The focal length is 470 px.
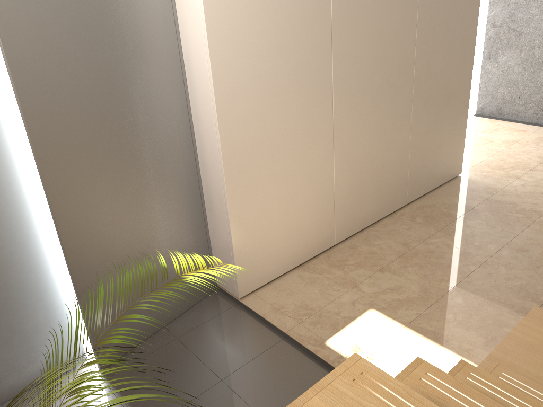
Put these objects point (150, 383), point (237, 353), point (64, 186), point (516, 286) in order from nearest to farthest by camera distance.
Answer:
point (64, 186) < point (150, 383) < point (237, 353) < point (516, 286)

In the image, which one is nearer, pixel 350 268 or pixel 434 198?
pixel 350 268

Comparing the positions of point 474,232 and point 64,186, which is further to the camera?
point 474,232

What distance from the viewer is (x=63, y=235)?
6.45 feet

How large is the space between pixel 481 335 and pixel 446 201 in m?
1.50

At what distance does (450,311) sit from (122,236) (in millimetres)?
1697

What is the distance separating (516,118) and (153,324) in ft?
15.3

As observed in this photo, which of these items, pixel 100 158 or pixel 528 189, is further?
pixel 528 189

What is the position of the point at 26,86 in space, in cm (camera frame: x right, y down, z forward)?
(-89, -43, 172)

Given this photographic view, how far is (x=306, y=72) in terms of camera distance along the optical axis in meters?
2.49

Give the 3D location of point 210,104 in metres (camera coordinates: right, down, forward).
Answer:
(-0.28, -0.47, 2.20)

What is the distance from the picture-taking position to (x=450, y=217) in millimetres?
3351

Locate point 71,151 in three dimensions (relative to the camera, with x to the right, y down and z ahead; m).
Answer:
(-0.81, -0.21, 1.91)

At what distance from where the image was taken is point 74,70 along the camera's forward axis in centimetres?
185

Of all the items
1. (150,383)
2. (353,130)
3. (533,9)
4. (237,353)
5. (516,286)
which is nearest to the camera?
(150,383)

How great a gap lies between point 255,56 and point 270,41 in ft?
0.37

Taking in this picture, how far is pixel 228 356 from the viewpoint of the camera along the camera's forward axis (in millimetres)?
2301

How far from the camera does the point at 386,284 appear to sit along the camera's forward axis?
106 inches

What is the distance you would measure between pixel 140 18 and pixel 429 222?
230 cm

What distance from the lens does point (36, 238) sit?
2.03 meters

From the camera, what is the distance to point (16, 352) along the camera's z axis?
2109mm

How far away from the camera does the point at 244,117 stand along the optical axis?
2.31 m

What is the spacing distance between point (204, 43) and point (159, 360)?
1.52 m
